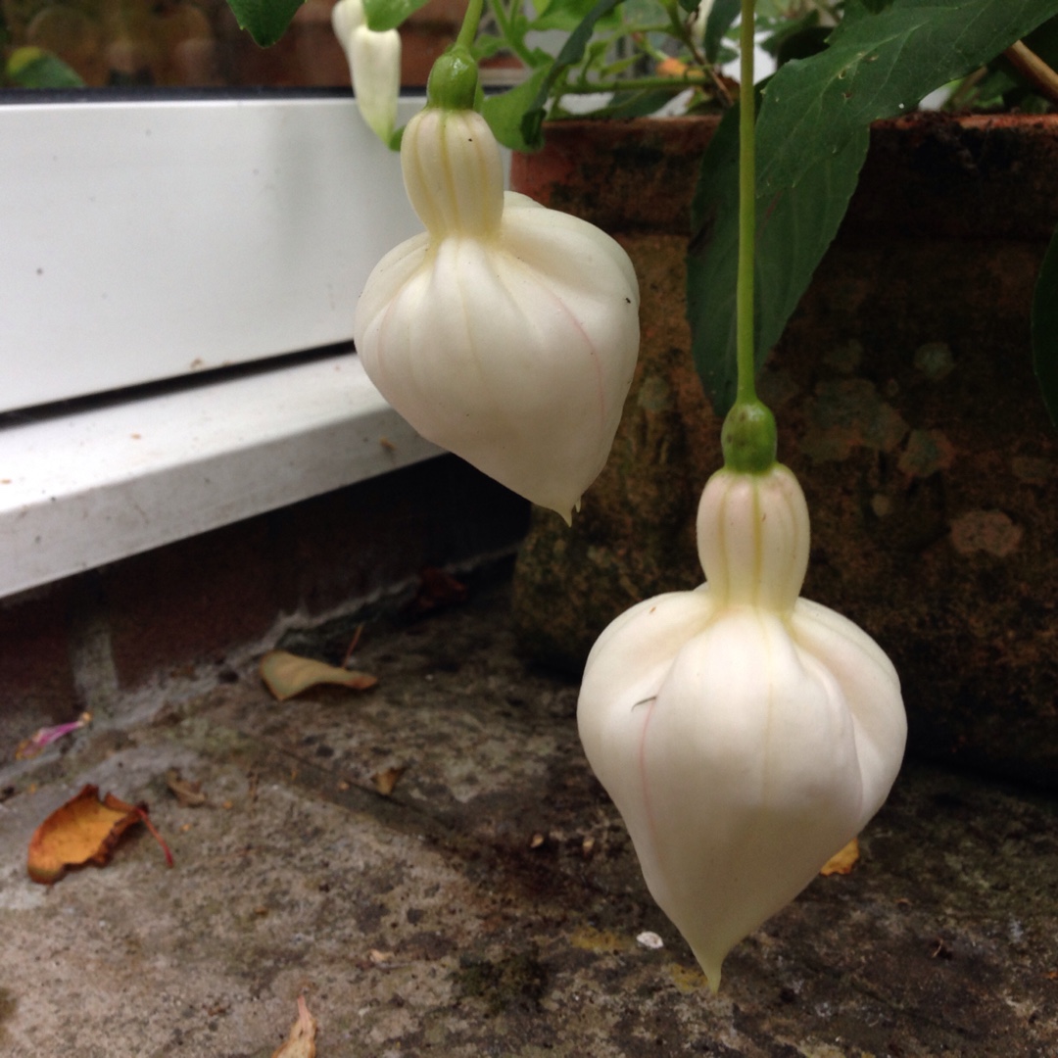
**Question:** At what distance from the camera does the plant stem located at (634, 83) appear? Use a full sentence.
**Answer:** The range from the camera to the plant stem located at (634, 83) is 32.5 cm.

